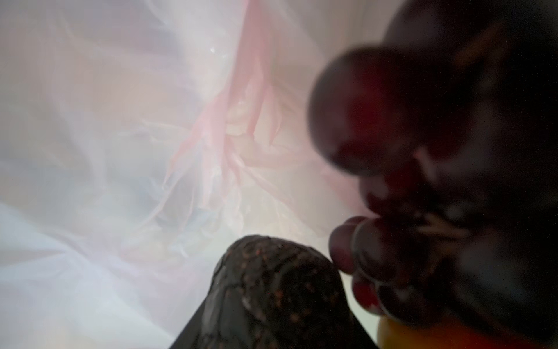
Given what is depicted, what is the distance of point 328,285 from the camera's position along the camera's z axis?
6.9 centimetres

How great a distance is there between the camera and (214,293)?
68 millimetres

